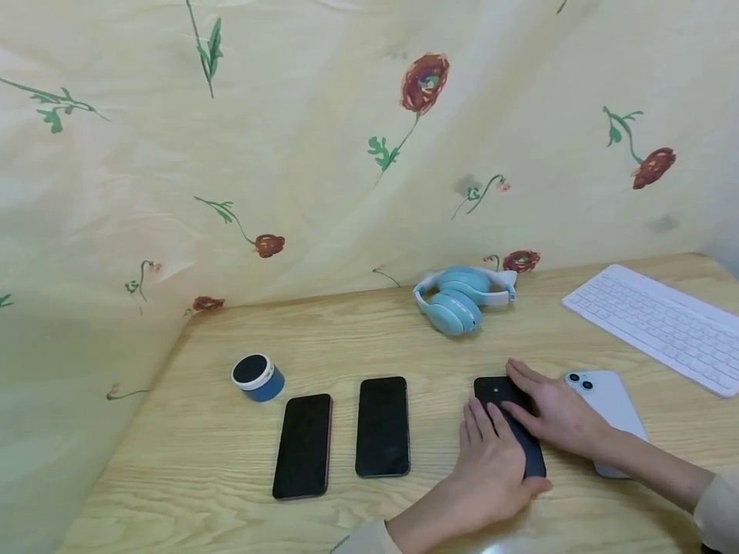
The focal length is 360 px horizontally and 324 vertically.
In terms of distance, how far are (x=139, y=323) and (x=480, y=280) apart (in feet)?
1.86

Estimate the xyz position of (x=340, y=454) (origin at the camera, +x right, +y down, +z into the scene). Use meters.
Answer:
(-0.038, 0.264, 0.493)

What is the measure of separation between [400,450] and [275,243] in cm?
40.3

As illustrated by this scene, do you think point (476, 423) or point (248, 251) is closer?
point (476, 423)

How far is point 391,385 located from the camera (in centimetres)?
53.8

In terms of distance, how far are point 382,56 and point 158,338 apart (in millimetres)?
615

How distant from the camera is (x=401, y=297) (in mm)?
702

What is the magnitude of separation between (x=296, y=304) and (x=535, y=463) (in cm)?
53.0

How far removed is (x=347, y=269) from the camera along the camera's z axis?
691 millimetres

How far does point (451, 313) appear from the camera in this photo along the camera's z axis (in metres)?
0.55

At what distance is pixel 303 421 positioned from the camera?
0.54 meters

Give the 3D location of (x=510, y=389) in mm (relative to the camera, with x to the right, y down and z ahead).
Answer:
(194, 173, 489)

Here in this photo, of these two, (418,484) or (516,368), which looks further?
(516,368)

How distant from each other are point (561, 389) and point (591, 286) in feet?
0.88

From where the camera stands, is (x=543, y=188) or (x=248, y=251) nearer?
(x=543, y=188)

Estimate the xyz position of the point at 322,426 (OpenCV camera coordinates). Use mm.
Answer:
(-67, 237, 527)

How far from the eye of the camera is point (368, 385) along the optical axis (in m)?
0.55

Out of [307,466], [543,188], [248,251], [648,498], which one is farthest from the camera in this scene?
[248,251]

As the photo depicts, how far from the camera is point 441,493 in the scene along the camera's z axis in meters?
0.35

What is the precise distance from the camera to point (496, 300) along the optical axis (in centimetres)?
57.7

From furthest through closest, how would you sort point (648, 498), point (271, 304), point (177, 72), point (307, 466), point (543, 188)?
1. point (271, 304)
2. point (543, 188)
3. point (307, 466)
4. point (177, 72)
5. point (648, 498)

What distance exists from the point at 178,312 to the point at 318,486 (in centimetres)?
45.0

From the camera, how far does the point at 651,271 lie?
0.59m
